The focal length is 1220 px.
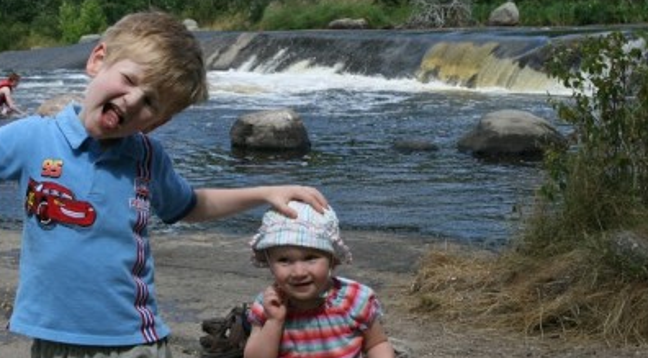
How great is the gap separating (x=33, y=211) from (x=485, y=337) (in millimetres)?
3350

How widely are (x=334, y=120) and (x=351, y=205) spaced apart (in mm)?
9285

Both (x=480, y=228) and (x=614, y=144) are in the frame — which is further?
(x=480, y=228)

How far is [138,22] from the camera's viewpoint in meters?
3.06

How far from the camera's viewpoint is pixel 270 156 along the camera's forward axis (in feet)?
54.1

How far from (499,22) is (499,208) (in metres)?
29.5

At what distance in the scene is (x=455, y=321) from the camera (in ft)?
20.4

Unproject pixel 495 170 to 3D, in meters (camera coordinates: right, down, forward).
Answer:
(2.01, -0.10, 14.37)

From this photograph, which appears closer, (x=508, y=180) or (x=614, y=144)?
(x=614, y=144)

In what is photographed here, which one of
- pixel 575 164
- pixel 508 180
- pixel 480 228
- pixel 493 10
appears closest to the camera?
pixel 575 164

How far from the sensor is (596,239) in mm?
6315

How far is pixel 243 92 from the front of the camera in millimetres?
27594

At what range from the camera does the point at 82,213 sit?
2.99 m

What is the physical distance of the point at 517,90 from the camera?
83.4 feet

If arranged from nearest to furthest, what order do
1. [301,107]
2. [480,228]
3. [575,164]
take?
[575,164], [480,228], [301,107]

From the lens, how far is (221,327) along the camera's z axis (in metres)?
5.54

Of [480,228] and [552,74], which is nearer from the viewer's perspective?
[552,74]

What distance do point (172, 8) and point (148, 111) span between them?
49392mm

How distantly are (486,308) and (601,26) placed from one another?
2968cm

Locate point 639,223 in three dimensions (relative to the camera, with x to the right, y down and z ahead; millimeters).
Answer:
(1703, 239, 6599)

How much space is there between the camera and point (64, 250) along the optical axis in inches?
117

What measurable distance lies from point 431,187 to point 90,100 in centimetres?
1021

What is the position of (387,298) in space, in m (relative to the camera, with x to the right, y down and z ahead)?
(0.36, 0.68, 6.90)
